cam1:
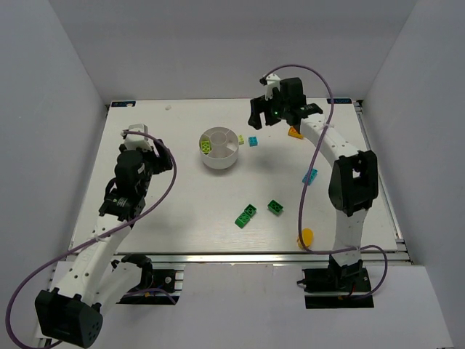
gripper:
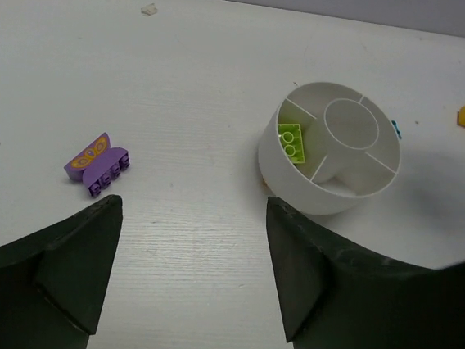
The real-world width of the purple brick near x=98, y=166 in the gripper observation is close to 5.6 cm.
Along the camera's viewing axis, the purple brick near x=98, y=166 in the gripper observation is 36.6 cm out.
